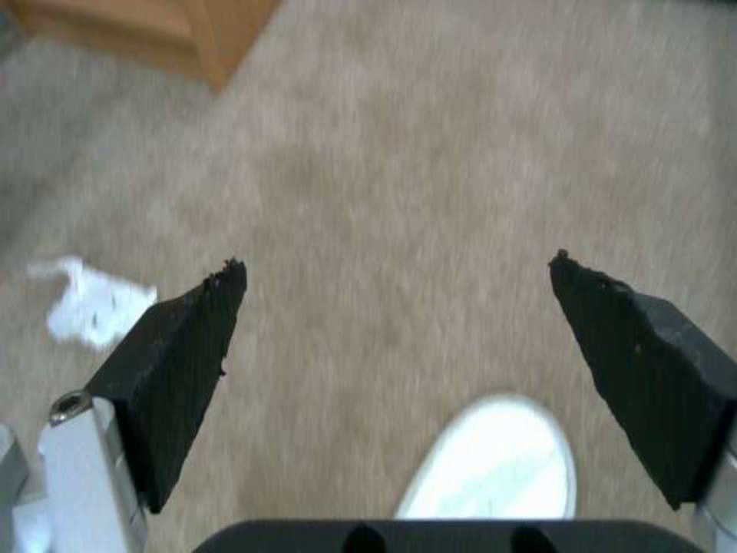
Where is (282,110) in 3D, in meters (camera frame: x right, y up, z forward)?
(-0.125, 0.179, 0.531)

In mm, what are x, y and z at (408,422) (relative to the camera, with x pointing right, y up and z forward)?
(33, -97, 339)

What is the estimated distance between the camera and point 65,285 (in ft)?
1.39

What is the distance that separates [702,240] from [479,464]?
0.33m

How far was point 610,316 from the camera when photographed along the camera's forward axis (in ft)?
0.31

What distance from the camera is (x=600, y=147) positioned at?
18.59 inches

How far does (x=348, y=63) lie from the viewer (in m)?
0.57

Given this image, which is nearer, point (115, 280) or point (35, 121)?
point (115, 280)

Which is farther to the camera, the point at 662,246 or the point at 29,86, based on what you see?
the point at 29,86

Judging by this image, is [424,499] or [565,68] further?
[565,68]

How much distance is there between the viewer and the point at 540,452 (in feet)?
0.96

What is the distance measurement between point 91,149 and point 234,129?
19.9cm

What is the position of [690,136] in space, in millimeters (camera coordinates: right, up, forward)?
(402, 135, 472)

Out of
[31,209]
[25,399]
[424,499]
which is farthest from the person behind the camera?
[31,209]

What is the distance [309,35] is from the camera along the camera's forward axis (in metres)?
0.60

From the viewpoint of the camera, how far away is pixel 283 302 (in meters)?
0.40

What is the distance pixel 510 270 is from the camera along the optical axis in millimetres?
403

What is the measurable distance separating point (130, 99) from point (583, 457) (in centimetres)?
67.1

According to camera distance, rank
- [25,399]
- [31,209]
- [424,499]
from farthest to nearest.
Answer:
[31,209]
[25,399]
[424,499]

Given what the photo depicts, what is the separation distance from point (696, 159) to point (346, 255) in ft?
1.42

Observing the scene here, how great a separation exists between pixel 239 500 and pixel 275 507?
0.105 feet

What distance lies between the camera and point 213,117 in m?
0.53

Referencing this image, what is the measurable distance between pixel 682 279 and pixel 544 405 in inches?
7.55
